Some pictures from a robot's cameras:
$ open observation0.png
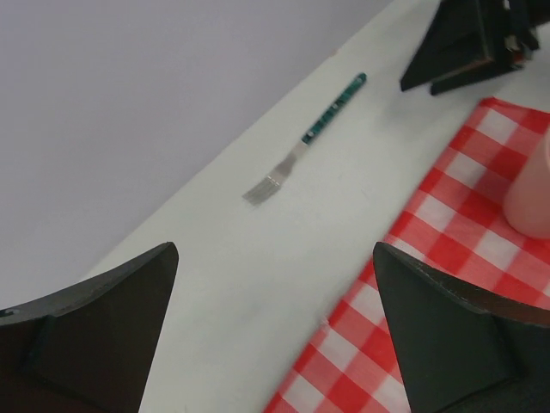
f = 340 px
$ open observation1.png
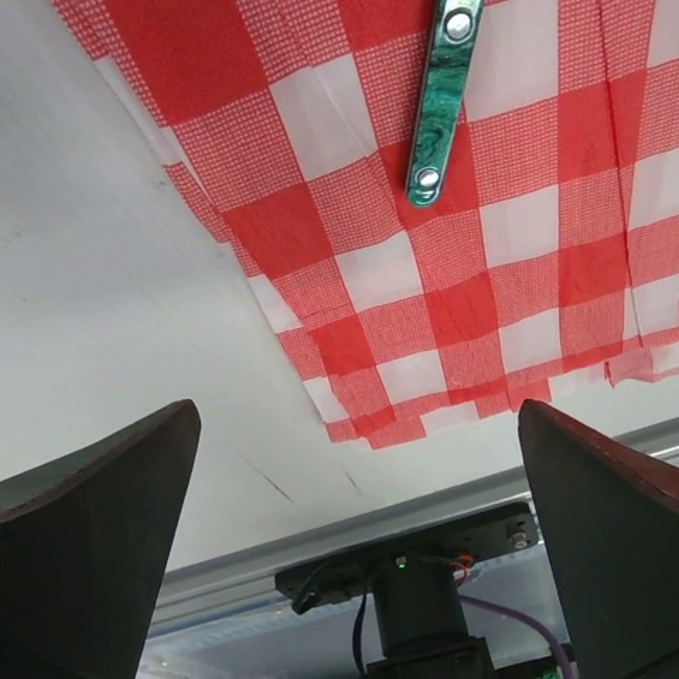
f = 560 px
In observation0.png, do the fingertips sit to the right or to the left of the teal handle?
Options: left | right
left
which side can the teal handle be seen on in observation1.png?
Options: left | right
right
